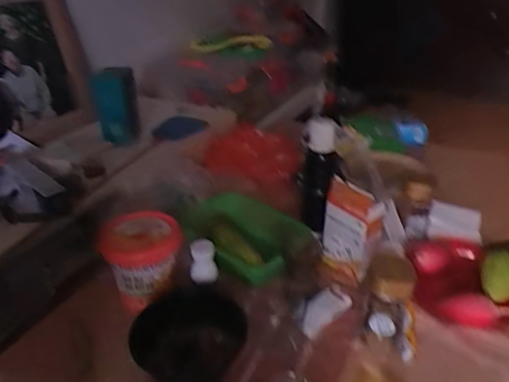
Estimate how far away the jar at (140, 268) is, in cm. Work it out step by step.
Edges: (139, 211), (138, 312)
Real span ≈ 18.4 cm
Span in the image = sqrt((139 - 138)^2 + (312 - 211)^2) = 101 px
Focal length ≈ 450 px
Distance from the camera = focal length * real span / span in the image = 450 * 18.4 / 101 = 82.0 cm
